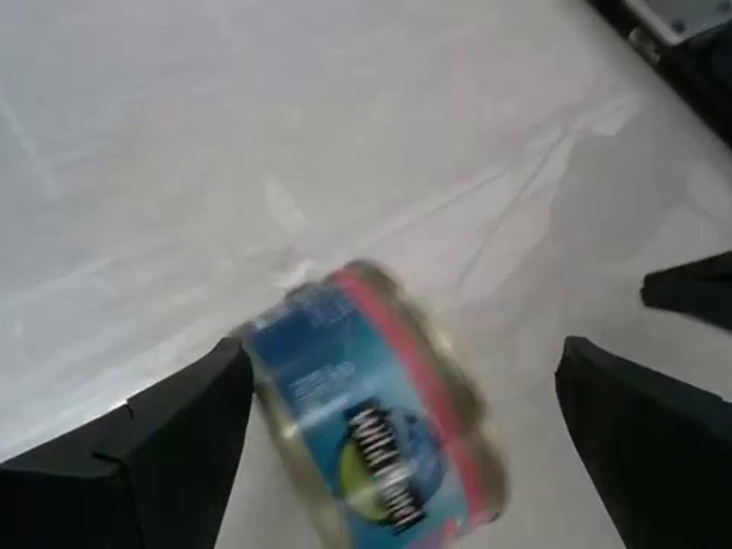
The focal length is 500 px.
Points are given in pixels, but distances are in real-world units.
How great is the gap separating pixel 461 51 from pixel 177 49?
6.65 inches

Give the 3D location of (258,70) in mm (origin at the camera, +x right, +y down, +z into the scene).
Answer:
(-58, -110, 266)

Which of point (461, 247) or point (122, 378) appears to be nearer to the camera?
point (122, 378)

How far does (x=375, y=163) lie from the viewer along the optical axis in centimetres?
25.7

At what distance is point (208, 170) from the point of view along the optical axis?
0.761 ft

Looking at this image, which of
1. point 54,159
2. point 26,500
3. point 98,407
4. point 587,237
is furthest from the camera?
point 587,237

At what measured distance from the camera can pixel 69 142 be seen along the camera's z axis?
0.221 metres

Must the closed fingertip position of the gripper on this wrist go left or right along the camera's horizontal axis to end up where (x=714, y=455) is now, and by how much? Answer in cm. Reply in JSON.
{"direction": "right", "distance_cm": 3.7}

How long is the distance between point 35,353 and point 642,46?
37.2cm

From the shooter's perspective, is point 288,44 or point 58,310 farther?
point 288,44

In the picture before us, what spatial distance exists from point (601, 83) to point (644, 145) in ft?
0.169

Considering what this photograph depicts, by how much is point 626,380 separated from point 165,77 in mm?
251

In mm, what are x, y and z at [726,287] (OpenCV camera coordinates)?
(143, 5, 196)

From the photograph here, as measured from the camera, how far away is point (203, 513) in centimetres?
8.0

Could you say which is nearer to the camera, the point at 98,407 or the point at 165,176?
the point at 98,407

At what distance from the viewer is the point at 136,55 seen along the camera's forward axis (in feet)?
0.824

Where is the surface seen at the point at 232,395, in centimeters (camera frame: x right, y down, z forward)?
(-2.5, 2.2, 9.0)

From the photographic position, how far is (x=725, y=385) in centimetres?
23.9

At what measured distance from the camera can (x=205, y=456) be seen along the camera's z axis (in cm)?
7.9

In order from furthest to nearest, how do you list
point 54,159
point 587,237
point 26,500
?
point 587,237
point 54,159
point 26,500

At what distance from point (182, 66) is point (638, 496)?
267 millimetres

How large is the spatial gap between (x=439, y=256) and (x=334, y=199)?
0.059 m

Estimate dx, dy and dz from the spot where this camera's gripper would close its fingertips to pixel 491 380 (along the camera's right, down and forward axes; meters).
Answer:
(0.048, 0.027, 0.111)

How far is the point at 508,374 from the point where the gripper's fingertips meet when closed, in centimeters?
13.0

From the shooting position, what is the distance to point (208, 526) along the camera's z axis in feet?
0.267

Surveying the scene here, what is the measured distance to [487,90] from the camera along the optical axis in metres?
0.299

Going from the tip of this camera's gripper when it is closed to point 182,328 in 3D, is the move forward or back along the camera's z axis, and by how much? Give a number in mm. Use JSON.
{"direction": "forward", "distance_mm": 89}
